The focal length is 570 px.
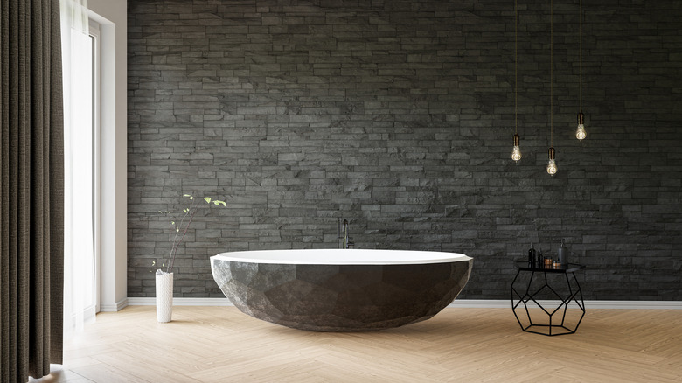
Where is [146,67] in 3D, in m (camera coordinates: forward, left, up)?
(5.54, 1.88, 1.20)

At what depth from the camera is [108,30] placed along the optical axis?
530cm

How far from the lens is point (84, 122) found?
395cm

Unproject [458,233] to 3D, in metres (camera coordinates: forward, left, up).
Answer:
(5.46, -1.12, -0.40)

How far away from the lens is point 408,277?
4.05 metres

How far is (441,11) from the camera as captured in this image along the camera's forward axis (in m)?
5.50

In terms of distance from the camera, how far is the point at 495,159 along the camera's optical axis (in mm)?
5461

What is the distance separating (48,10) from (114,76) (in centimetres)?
205

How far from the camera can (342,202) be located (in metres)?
5.48

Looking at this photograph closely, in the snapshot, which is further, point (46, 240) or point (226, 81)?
point (226, 81)

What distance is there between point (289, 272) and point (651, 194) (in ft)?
11.8

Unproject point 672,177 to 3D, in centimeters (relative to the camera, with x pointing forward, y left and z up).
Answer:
(538, -312, 13)

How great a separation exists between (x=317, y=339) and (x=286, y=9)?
3.17m

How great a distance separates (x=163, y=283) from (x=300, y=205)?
1441 millimetres

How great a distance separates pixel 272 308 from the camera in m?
4.17

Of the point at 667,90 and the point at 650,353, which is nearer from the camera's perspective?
the point at 650,353

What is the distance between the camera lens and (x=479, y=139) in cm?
546

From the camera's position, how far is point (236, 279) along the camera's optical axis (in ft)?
13.9

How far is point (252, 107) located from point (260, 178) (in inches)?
27.4

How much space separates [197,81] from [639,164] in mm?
4285
